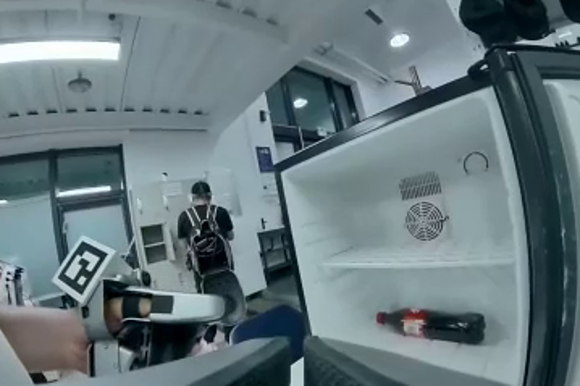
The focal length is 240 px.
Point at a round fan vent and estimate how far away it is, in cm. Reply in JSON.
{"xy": [425, 222], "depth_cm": 46.4}
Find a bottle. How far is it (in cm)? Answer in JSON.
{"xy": [428, 325], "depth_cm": 43.8}
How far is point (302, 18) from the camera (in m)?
1.754
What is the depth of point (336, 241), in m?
0.543
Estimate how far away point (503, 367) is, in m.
0.289
